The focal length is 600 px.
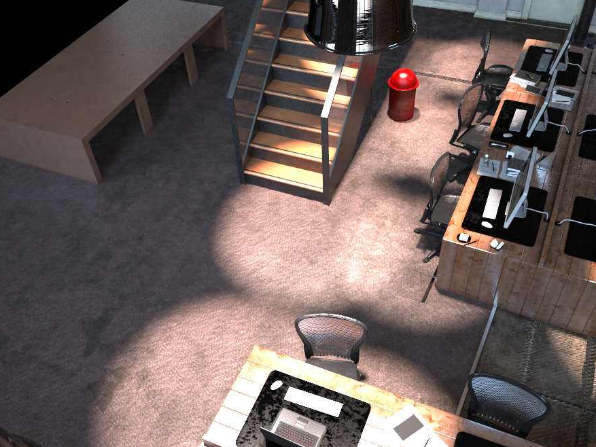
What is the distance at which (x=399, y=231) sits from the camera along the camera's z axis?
271 inches

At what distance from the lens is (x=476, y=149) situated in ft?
23.2

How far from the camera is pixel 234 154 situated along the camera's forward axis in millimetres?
8028

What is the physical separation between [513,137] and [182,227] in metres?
3.93

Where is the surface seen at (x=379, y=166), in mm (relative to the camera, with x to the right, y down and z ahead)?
(1043, -735, 7719)

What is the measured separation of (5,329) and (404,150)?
516cm

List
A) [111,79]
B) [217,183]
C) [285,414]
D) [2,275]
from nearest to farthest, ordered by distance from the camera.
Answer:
[285,414] → [2,275] → [217,183] → [111,79]

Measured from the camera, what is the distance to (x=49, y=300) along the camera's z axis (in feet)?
21.1

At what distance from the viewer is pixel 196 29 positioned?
9.03 metres

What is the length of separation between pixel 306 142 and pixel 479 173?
2.13m

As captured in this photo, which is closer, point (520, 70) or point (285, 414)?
point (285, 414)

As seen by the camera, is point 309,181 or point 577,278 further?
point 309,181

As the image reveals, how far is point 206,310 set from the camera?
6236mm

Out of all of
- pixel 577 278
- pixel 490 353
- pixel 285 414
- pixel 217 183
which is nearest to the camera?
pixel 285 414

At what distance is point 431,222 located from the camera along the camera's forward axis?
696cm

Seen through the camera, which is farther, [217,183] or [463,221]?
[217,183]

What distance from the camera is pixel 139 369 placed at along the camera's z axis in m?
5.77

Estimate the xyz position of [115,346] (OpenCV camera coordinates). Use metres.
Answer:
(-1.81, 1.23, 5.98)

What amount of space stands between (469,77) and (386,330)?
15.7 ft

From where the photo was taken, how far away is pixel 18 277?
21.9 feet

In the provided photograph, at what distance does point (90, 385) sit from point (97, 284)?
125 cm

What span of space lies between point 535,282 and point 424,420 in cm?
193

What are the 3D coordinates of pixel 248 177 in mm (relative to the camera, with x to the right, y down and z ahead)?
(-622, -575, 7539)
